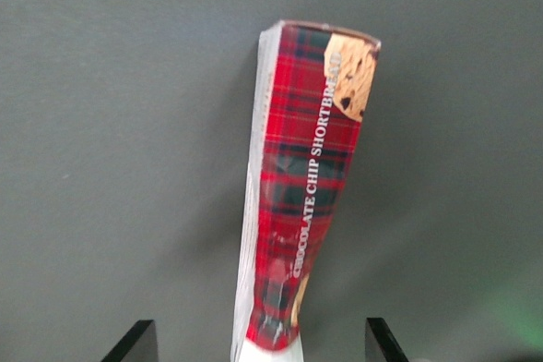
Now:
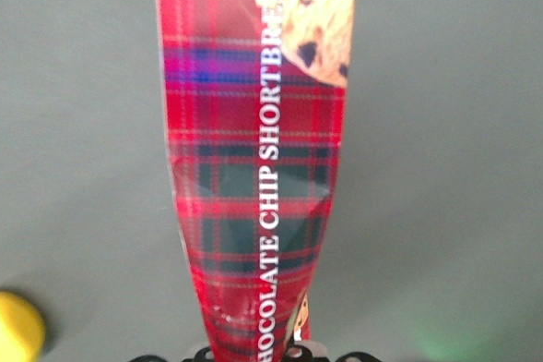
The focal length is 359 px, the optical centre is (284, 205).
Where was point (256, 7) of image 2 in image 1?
moved
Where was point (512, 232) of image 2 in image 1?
out of view
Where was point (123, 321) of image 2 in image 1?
[73, 344]
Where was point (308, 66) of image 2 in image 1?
moved
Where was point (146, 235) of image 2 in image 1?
[72, 220]
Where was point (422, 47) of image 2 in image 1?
out of view
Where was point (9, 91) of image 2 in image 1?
out of view
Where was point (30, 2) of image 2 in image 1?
out of view
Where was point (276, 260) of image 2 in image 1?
moved
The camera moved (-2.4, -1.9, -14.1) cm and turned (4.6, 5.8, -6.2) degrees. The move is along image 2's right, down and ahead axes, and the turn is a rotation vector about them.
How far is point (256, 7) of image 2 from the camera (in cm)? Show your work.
In image 1: it moved, so can't triangulate
Estimated depth ≈ 7.0 cm
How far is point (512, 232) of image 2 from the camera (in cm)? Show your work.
In image 1: out of view, so can't triangulate
Estimated depth ≈ 48.6 cm
